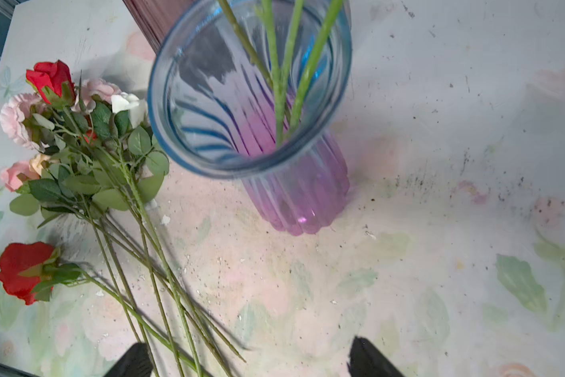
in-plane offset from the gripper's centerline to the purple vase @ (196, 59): Left by 0.03 m / up by 0.09 m
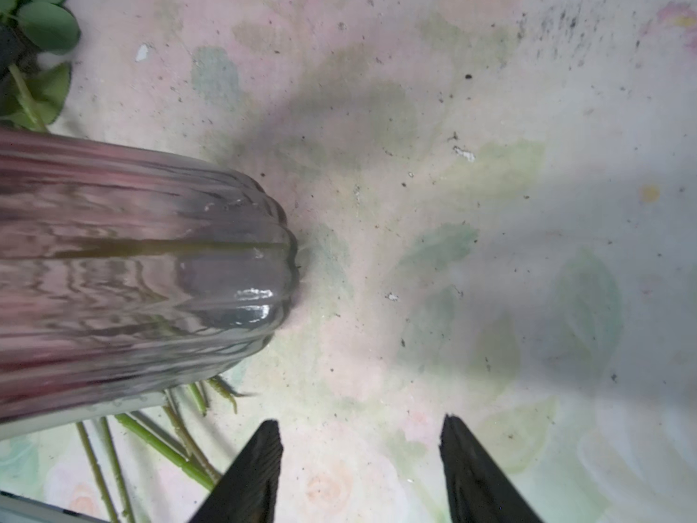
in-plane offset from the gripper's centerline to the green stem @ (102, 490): Left by 0.17 m / down by 0.14 m
